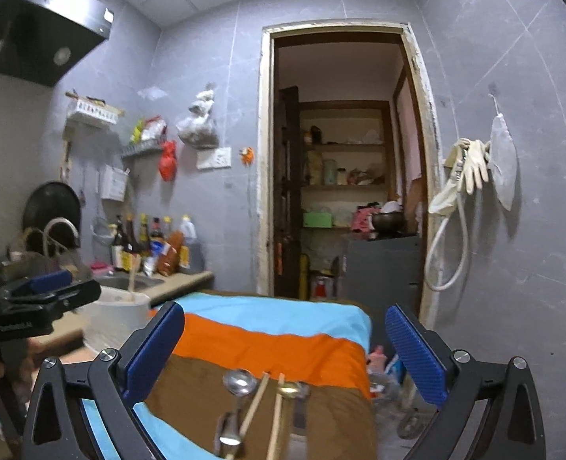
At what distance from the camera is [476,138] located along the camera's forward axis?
61.5 centimetres

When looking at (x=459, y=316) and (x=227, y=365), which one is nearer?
(x=227, y=365)

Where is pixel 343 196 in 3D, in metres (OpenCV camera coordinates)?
(0.564, -0.312, 2.208)

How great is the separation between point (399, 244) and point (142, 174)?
4.734ft

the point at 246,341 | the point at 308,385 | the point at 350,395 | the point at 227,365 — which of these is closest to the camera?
the point at 350,395

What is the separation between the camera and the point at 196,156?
1.045 metres

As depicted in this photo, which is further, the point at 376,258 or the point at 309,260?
the point at 309,260

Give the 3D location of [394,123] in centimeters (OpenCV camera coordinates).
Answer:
(101.3, -96.8, 188.6)

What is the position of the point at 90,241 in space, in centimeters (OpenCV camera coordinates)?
(-90.3, 5.1, 87.6)

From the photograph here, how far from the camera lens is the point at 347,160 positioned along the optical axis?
86.46 inches

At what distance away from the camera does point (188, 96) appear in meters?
1.045

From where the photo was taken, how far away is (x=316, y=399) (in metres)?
0.272

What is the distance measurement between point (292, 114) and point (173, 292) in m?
1.580

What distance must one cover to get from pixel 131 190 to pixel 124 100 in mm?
524

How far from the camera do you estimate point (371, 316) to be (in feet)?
4.096

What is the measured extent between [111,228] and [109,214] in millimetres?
72

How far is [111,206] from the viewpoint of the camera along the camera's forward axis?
3.304ft

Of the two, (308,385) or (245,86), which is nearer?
(308,385)

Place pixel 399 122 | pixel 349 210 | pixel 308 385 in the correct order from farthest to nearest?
pixel 349 210, pixel 399 122, pixel 308 385

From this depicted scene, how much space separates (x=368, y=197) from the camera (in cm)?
215.0

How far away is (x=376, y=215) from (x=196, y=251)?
104.4cm

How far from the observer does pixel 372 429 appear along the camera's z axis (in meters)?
0.221

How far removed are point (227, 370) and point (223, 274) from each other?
725 millimetres
